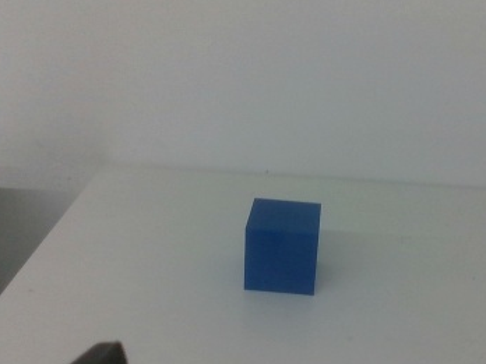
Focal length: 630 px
In camera coordinates, the blue cube at x=282, y=247 has a depth of 0.441 m.
The physical width of the blue cube at x=282, y=247 comes out to 0.051 m.
